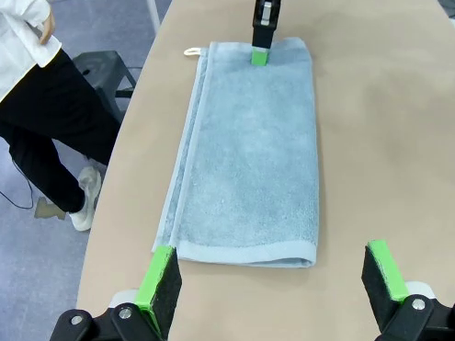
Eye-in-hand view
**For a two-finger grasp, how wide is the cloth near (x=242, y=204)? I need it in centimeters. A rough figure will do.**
17 cm

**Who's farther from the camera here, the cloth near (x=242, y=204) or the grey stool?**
the grey stool

